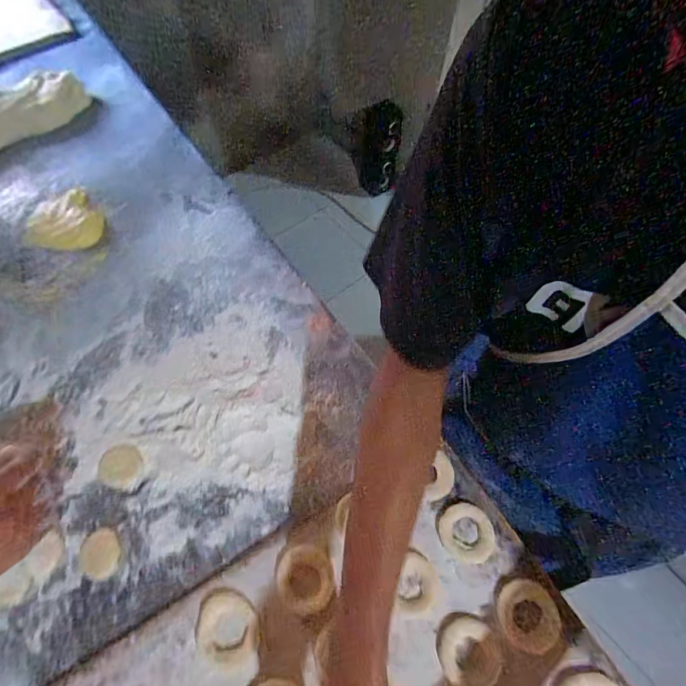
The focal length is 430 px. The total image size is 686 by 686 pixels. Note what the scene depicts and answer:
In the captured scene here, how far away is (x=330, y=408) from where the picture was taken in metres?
0.548

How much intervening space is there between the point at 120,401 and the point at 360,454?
316mm

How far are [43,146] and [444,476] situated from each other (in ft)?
2.972

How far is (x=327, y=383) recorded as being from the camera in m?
0.564

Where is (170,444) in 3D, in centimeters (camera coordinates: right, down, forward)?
(-20.9, 12.4, 51.9)

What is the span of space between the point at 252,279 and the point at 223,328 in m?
0.087

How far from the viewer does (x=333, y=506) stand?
0.496 metres

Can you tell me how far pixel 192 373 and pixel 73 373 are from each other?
0.521 ft

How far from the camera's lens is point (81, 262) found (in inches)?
25.63

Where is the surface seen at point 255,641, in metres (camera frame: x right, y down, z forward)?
(-0.087, 0.299, 0.428)

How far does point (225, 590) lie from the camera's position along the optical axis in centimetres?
45.3

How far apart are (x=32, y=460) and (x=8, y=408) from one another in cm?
8.5

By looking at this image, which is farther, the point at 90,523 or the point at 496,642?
the point at 90,523

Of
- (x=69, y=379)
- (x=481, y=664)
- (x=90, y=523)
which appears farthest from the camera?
(x=69, y=379)

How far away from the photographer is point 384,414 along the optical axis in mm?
541

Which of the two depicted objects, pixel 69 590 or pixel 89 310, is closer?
pixel 69 590

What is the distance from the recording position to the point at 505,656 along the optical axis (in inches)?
16.92

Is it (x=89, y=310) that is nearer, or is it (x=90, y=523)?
(x=90, y=523)

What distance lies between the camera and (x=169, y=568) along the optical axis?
46.4cm

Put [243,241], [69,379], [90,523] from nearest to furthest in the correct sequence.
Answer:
[90,523] → [69,379] → [243,241]

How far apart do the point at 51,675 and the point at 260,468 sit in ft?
0.890

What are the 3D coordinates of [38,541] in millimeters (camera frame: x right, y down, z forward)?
(-337, 220, 473)

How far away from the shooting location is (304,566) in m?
0.459
